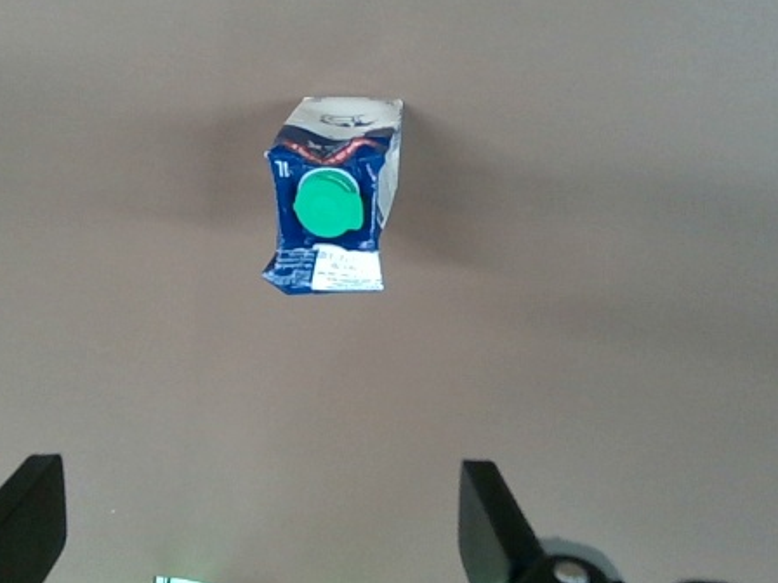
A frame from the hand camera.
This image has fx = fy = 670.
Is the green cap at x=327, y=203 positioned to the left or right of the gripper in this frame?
From the hand's current position, the green cap at x=327, y=203 is to the right.

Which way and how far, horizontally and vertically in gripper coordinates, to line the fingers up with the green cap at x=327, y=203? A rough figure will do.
In the tool frame, pointing the fingers straight at the green cap at x=327, y=203 calls for a shift of 1 inch right and 2 inches up.

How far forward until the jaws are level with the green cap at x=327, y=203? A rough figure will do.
The approach depth from the fingertips to the green cap at x=327, y=203 is about 7 inches.

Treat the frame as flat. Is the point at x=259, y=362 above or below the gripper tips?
In the frame, the point at x=259, y=362 is above the gripper tips.

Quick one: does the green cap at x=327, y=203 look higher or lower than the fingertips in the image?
The green cap at x=327, y=203 is higher in the image.

